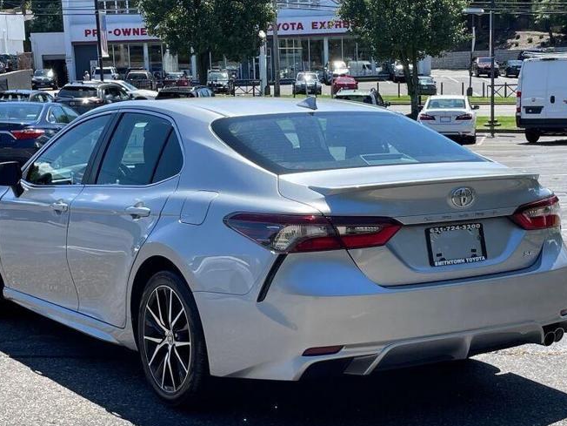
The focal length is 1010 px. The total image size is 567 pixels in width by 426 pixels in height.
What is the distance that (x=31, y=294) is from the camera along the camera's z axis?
6.83 metres

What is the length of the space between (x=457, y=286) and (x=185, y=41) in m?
51.4

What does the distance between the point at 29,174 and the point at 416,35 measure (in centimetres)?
4190

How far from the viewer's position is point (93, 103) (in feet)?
106

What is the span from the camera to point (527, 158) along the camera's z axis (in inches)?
928

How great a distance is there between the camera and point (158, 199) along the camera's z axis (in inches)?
215

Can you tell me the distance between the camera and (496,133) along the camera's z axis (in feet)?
119

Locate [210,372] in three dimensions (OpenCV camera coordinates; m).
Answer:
(-0.37, 0.79, 5.03)

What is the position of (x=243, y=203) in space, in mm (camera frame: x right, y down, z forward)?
(-196, -46, 4931)

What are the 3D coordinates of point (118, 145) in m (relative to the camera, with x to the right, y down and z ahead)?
(-1.00, -0.41, 6.19)

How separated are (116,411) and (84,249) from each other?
1.11 m

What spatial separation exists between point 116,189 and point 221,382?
1.37m

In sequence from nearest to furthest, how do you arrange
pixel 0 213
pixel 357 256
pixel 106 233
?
pixel 357 256 < pixel 106 233 < pixel 0 213

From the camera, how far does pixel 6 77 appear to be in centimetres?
7234

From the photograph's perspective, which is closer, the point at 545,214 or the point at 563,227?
the point at 545,214

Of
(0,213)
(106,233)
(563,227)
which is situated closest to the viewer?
(106,233)

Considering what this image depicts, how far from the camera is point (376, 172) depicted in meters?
5.07

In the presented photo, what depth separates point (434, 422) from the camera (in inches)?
201

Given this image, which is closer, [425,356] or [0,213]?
[425,356]

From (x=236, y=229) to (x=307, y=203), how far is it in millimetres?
385

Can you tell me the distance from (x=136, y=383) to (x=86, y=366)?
0.56 metres

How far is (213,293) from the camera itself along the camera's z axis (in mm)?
4897

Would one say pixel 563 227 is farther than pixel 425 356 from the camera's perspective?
Yes
